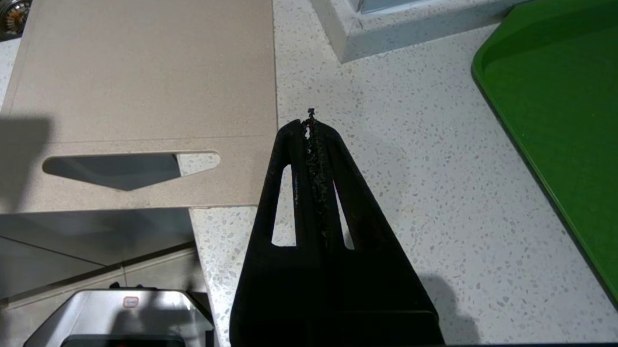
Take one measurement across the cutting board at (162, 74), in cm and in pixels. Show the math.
Physical size ≈ 25.1 cm
Edges: (11, 74), (274, 74)
Size in pixels = 274 - 11 = 263 px
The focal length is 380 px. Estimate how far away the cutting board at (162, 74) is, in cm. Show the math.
Distance = focal length · physical size / size in pixels = 380 · 25.1 / 263 = 36.3 cm
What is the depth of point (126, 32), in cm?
37.5
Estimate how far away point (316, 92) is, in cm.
34.5
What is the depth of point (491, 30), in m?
0.365
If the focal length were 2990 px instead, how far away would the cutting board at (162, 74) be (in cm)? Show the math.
Distance = focal length · physical size / size in pixels = 2990 · 25.1 / 263 = 285.4 cm
